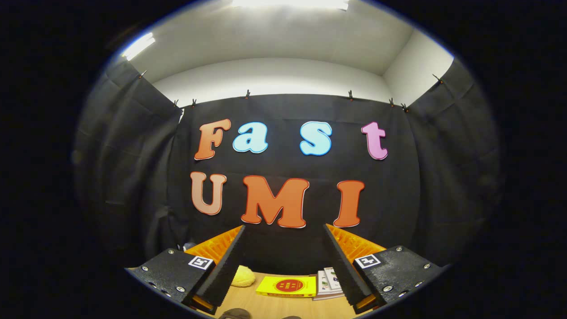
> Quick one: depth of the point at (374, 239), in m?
about 0.639 m
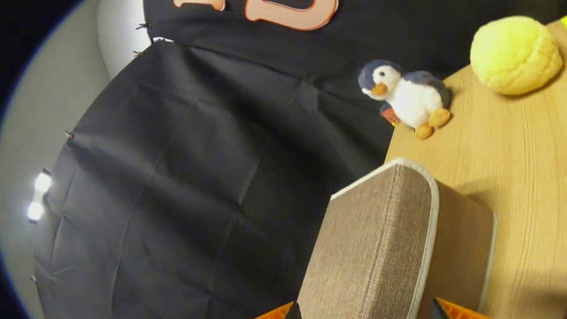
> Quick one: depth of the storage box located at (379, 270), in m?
about 0.178 m
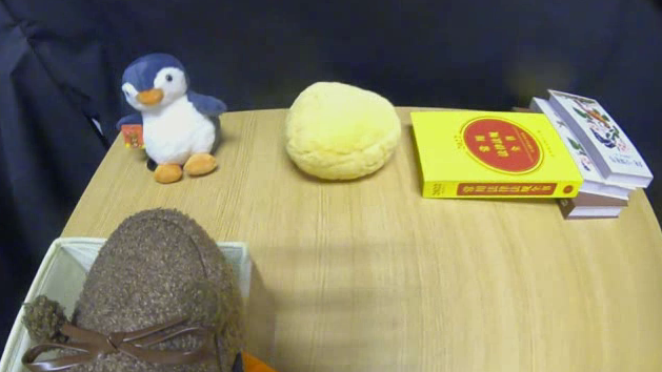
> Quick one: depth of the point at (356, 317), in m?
about 0.368 m
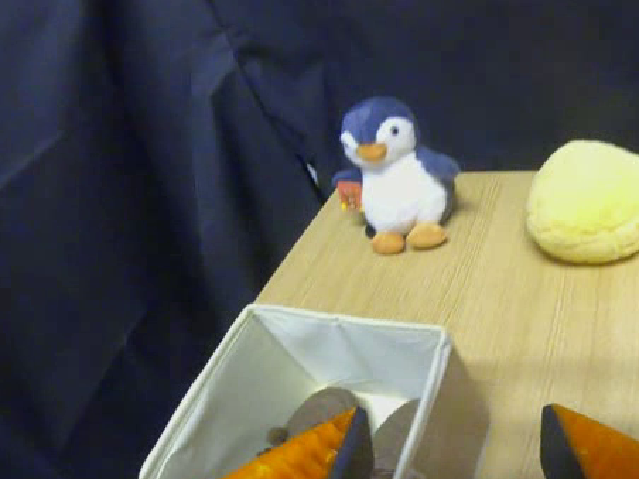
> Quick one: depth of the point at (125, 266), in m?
about 0.868 m
